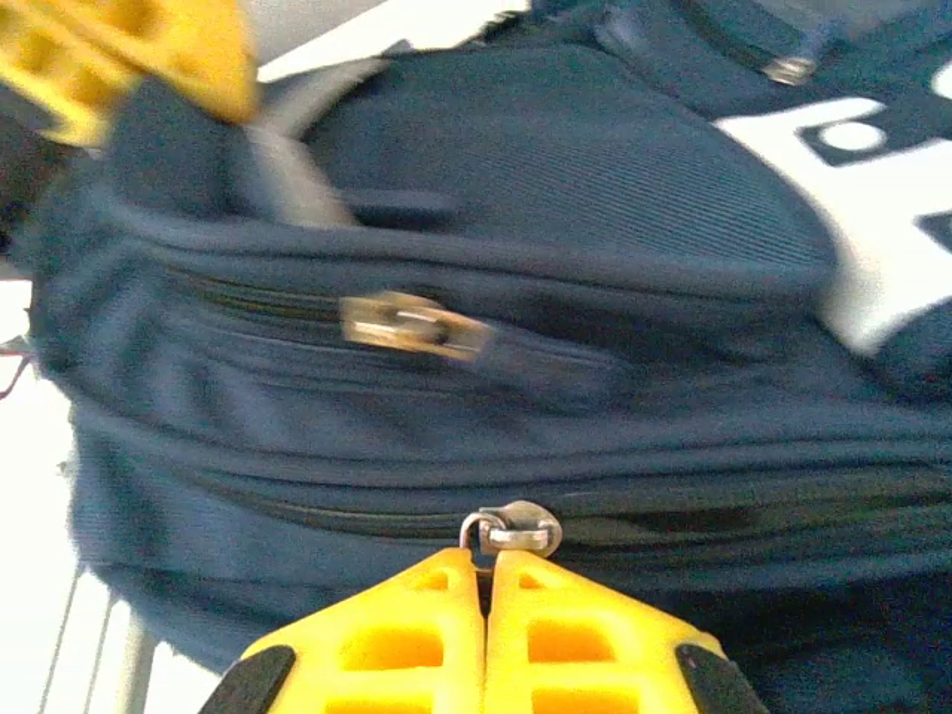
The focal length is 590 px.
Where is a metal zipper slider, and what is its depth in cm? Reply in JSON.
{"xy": [516, 527], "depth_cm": 9.8}
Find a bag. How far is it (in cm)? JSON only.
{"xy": [580, 283], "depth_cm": 10.4}
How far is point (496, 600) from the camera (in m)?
0.074
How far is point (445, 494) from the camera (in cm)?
10.4
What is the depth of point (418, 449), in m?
0.105
